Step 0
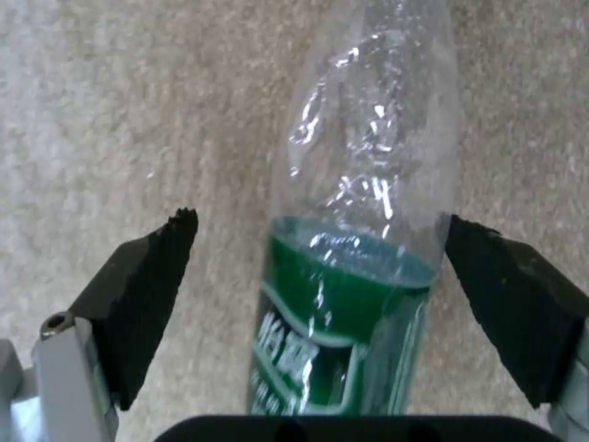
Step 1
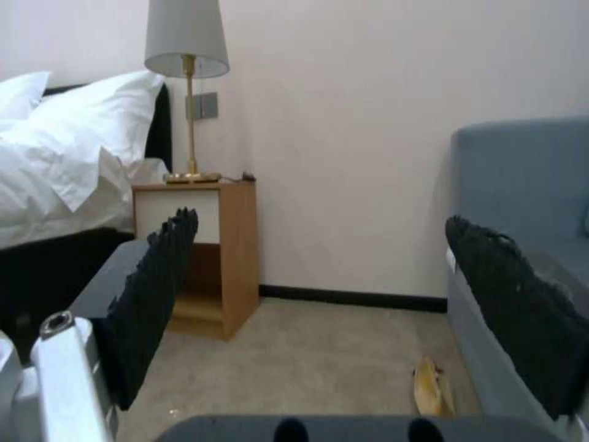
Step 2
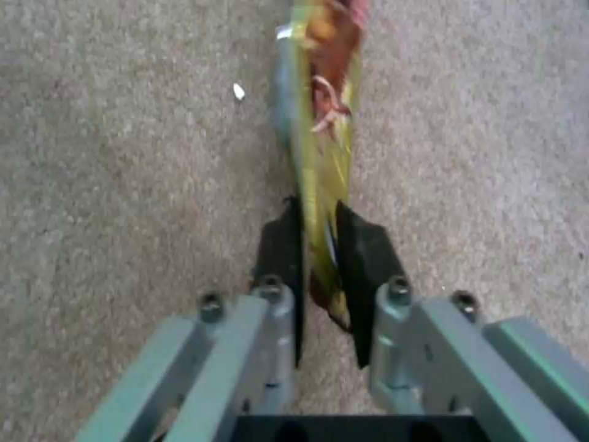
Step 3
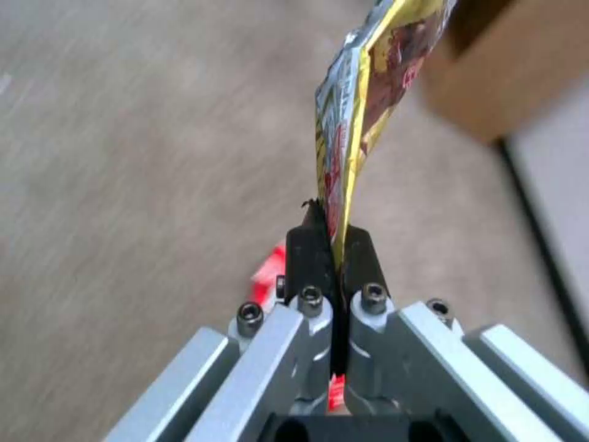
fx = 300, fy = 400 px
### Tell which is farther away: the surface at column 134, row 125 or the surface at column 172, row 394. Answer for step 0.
The surface at column 172, row 394.

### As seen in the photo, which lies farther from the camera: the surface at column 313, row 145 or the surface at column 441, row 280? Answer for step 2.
The surface at column 441, row 280.

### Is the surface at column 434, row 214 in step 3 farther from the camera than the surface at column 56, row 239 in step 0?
Yes.

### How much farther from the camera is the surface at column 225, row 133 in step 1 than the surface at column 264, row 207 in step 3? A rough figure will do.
41 in.

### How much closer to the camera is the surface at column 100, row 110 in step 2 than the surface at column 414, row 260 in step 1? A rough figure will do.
44 in.

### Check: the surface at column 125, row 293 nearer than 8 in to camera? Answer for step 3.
No.

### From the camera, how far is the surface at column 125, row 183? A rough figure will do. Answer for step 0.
6 in.

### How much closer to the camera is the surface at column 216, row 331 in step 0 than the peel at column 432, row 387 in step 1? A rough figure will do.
24 in.

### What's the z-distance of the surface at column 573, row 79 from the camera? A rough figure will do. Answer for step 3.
31 in.

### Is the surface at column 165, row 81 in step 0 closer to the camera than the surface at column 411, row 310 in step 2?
No.

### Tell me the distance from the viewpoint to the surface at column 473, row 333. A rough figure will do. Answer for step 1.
31 in.

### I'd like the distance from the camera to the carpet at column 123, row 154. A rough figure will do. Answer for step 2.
5 in.

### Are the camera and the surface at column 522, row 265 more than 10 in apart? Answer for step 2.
No.

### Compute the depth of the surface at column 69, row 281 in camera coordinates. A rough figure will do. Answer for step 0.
7 in.

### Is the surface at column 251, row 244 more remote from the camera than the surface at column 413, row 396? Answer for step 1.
Yes.

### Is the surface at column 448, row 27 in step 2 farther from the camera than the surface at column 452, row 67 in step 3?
No.

